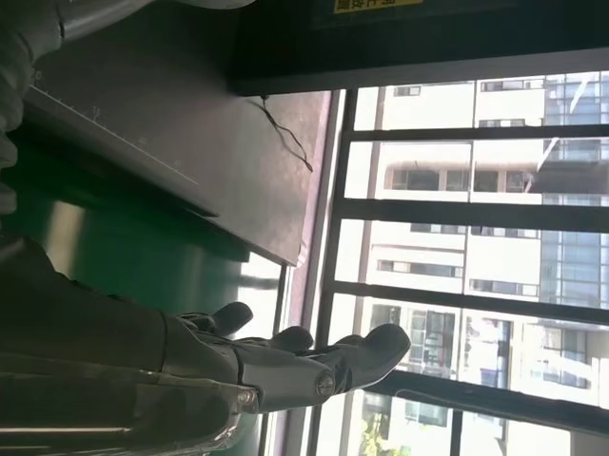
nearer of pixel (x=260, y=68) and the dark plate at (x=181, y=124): dark plate at (x=181, y=124)
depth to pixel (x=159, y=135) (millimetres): 361
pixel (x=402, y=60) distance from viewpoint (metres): 0.393
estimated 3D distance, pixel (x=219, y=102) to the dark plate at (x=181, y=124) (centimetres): 7.4
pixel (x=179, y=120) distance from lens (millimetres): 385
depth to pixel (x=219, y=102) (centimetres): 44.6
